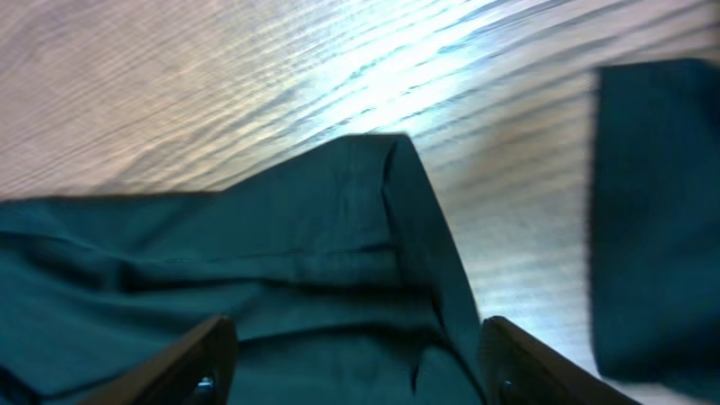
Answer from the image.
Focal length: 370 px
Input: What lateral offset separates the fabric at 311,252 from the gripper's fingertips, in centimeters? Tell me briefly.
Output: Roughly 2.8 cm to the left for the fabric at 311,252.
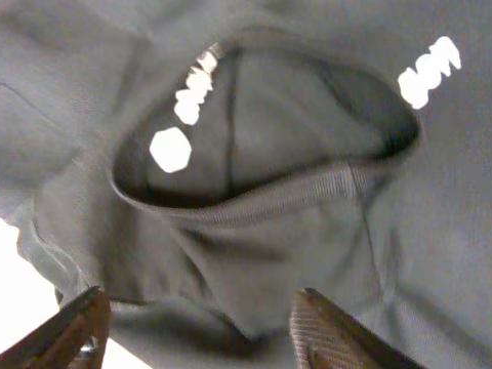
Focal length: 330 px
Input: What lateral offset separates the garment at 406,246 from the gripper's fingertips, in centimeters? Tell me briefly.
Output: Roughly 9.7 cm to the right for the garment.
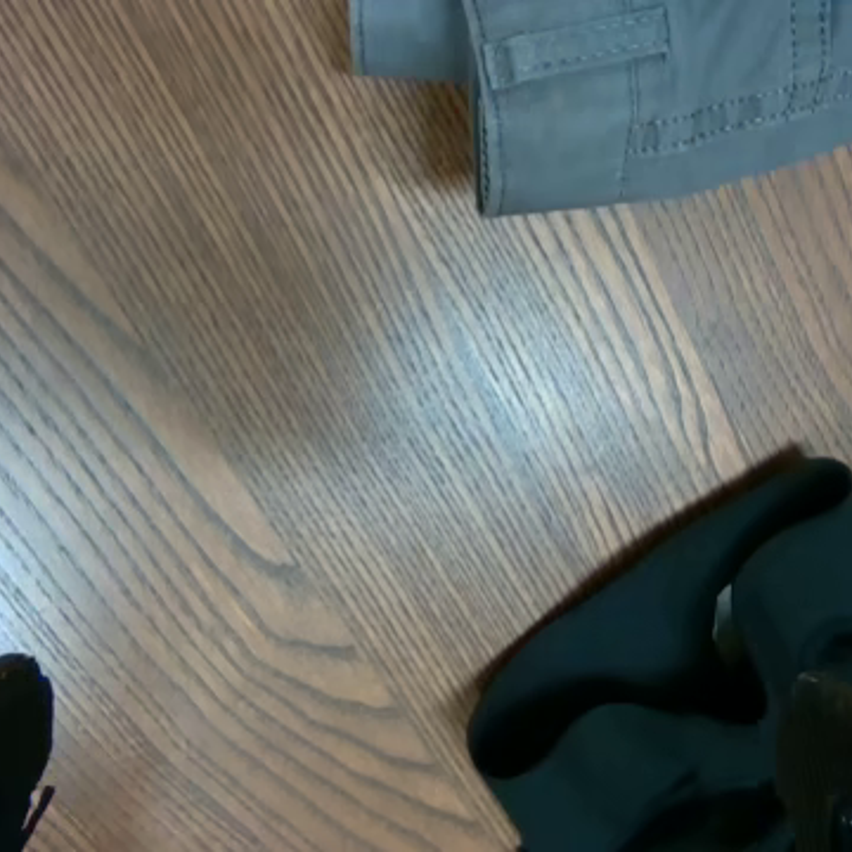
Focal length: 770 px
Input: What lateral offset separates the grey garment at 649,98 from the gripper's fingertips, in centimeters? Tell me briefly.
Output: Roughly 5.7 cm to the right for the grey garment.
